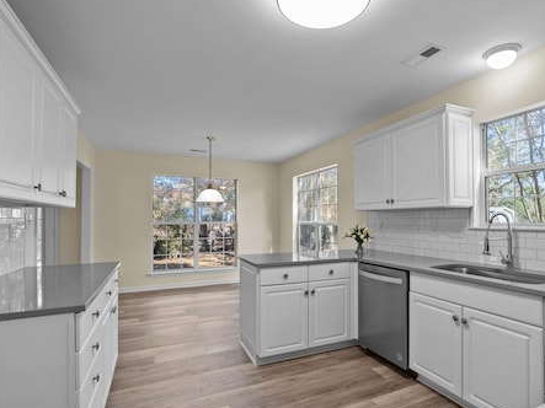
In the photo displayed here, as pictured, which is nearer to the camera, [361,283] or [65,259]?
[361,283]

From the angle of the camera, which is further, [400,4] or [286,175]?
[286,175]

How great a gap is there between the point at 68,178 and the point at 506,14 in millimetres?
3236

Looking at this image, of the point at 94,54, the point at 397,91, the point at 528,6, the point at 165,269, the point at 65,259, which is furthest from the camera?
the point at 165,269

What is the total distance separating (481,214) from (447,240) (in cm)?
40

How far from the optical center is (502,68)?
246cm

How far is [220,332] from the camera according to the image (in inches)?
145

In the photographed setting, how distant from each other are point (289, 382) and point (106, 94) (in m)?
3.13

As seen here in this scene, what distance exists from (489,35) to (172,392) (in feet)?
11.1

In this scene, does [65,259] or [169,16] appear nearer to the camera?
[169,16]

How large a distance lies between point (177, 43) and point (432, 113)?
6.93 ft

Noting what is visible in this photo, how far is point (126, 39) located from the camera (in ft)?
7.78

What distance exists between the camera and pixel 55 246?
4730 mm

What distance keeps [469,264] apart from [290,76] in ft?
7.29

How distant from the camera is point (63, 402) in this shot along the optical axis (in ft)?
4.98

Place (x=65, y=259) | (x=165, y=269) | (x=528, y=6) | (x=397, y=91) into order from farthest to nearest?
(x=165, y=269) > (x=65, y=259) > (x=397, y=91) > (x=528, y=6)

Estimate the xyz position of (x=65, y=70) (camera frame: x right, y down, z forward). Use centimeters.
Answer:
(-166, -108, 287)

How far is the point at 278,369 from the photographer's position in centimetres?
275

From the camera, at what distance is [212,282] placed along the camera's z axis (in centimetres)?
641

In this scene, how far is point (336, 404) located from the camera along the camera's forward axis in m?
2.18

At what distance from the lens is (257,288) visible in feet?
9.22

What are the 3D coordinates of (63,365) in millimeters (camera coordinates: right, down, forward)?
(-925, 728, 1528)

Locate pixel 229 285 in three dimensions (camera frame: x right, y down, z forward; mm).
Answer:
(-777, 1564, 6224)
